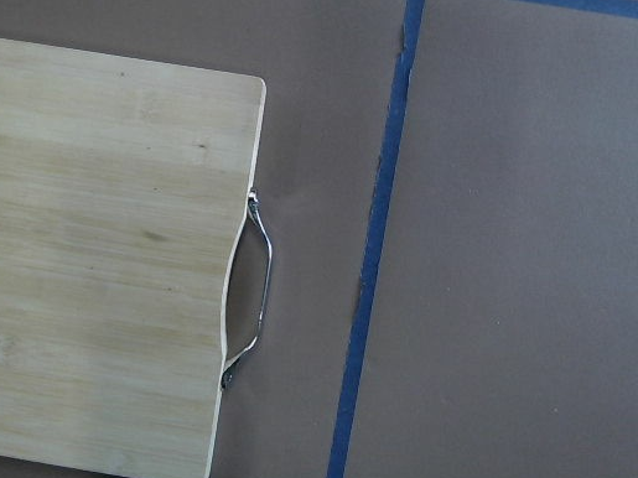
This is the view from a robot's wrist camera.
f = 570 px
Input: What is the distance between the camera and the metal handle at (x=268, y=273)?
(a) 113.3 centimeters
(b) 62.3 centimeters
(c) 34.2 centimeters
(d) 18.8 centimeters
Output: c
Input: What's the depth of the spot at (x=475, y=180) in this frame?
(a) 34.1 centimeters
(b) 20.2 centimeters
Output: a
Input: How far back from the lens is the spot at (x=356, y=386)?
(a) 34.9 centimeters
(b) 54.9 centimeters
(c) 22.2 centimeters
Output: a
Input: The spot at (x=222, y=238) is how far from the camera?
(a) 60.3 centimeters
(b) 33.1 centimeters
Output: b
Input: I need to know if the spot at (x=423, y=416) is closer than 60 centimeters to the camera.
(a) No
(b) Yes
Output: b
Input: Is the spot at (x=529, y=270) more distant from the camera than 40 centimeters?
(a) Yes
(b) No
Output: b
